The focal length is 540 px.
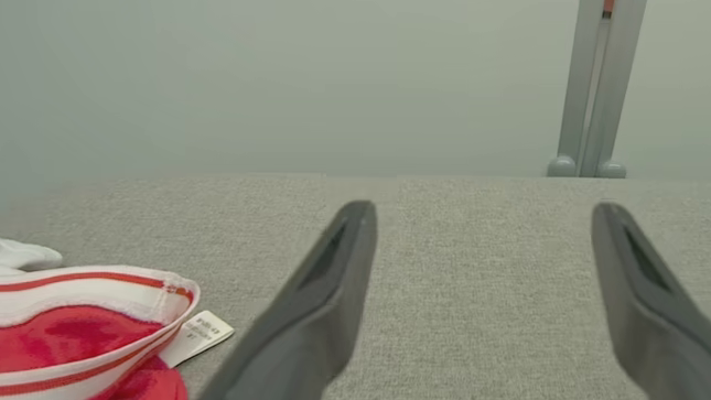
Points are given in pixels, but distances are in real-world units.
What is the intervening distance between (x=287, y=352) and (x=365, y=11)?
61.3 cm

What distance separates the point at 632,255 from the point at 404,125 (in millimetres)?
630

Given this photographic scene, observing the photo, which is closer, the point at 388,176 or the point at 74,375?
the point at 74,375

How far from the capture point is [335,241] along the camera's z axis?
0.316ft

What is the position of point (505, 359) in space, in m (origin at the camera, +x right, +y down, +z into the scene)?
(0.070, 0.076, 0.246)

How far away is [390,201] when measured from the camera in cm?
38.4

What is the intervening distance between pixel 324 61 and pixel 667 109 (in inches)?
17.45

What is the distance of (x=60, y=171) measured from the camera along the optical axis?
31.56 inches

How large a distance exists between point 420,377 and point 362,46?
1.624 ft

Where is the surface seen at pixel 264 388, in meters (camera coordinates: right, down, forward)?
(-0.011, 0.023, 0.070)

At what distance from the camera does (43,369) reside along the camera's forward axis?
21.7 cm

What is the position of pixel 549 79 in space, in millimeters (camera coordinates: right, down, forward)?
(244, -153, 646)

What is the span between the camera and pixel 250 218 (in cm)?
37.5

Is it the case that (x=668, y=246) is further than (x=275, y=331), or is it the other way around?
(x=668, y=246)

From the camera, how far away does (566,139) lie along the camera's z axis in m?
0.683

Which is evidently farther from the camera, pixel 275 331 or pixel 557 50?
pixel 557 50

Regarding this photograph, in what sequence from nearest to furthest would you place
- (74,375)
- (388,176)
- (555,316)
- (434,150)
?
(74,375) < (555,316) < (388,176) < (434,150)

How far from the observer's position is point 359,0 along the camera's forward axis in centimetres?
63.1

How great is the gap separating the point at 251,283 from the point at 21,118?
60.0 cm

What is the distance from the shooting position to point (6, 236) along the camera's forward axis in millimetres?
393

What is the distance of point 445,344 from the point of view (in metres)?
0.258

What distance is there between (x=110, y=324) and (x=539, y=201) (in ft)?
0.893

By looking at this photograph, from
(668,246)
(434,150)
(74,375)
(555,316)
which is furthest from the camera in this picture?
(434,150)
